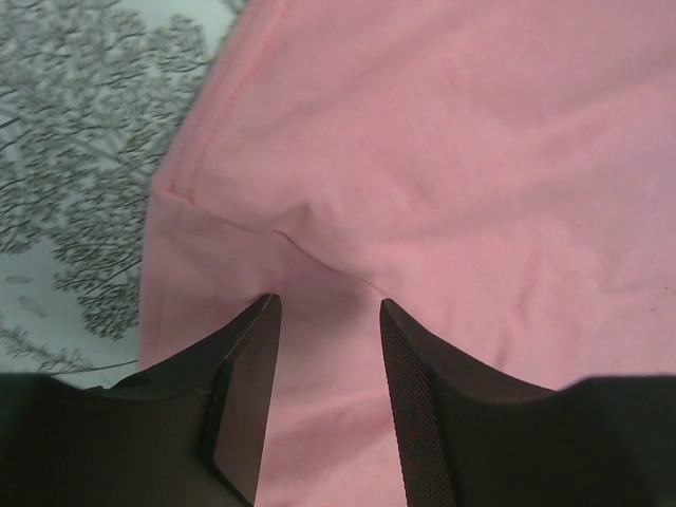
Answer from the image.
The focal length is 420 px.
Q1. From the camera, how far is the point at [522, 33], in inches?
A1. Close to 5.6 in.

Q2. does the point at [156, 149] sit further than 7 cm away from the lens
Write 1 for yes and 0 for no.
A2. 1

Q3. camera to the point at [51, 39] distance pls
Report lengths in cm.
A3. Close to 10.5 cm.

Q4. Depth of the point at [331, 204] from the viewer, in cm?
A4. It's 14.1 cm away.

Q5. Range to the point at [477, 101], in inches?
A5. It's about 5.8 in away.

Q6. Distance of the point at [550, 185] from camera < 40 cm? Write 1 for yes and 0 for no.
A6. 1

